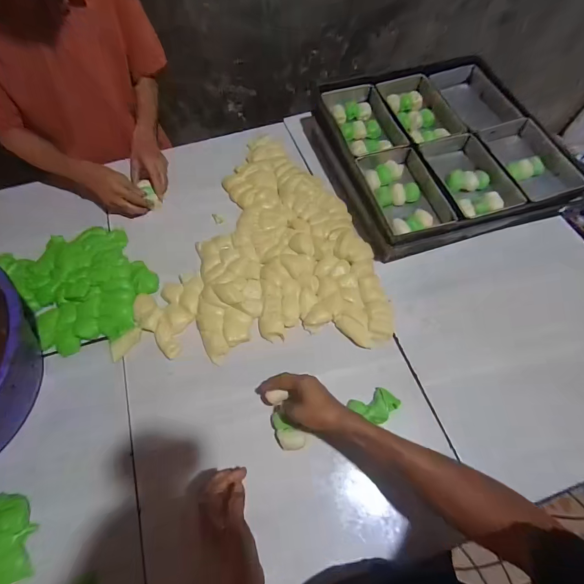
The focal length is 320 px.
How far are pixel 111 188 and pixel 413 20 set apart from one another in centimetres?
114.7

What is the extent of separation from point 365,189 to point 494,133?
1.221ft

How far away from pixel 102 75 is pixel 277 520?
1.00 metres

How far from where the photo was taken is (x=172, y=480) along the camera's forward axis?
1.603 feet

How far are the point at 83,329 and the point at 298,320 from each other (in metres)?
0.42

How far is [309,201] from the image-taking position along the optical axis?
2.440ft

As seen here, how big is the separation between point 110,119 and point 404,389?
93.6 cm

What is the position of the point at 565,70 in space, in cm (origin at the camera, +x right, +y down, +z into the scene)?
(126.6, -102.0, 156.9)

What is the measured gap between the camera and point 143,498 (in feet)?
1.58

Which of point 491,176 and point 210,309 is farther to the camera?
point 491,176

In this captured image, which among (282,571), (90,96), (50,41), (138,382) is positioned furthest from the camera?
(90,96)

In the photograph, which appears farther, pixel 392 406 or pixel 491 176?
pixel 491 176

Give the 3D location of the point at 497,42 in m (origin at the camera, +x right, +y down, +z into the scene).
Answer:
(0.832, -1.008, 1.372)

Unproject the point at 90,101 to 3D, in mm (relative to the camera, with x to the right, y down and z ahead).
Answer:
(-481, -453, 779)

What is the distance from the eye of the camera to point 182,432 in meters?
0.53

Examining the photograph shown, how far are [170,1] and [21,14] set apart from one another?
439 mm

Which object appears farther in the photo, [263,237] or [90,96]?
[90,96]

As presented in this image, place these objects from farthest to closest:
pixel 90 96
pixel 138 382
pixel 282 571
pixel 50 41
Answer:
1. pixel 90 96
2. pixel 50 41
3. pixel 138 382
4. pixel 282 571

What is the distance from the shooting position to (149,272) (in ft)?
2.22

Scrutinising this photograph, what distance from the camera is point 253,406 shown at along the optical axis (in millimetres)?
553

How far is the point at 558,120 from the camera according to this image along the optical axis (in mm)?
1766

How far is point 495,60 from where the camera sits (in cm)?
146.3

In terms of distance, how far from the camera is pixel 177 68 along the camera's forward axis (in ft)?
3.41
